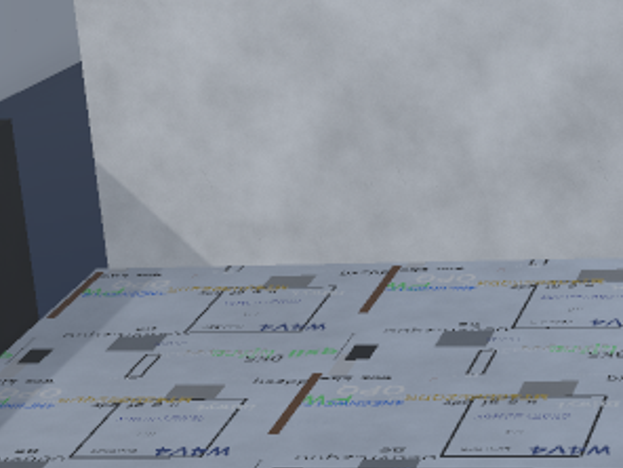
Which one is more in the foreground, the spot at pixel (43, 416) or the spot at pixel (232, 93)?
spot at pixel (43, 416)
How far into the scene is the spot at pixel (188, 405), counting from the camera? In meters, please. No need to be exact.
1.4
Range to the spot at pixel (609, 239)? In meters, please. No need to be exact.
1.6
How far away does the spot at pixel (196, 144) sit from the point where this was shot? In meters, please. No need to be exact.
1.7
